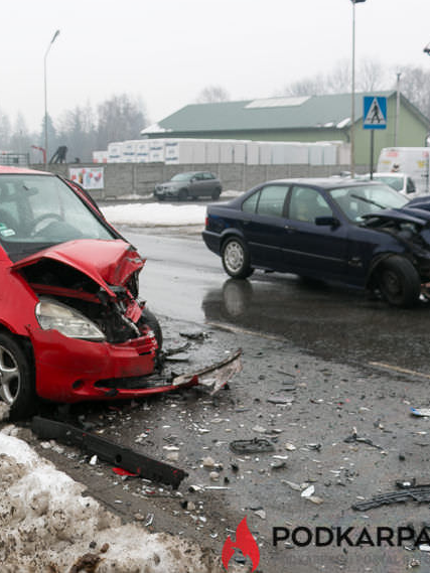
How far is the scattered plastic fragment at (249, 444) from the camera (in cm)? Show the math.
Endpoints: (229, 447), (274, 443)
Physical size ≈ 29.8 cm
Size in pixels = √((274 − 229)² + (447 − 443)²) = 45 px
Focal length ≈ 730 px
Distance from the camera = focal length × physical size ÷ size in pixels = 730 × 29.8 ÷ 45 = 483.4 cm
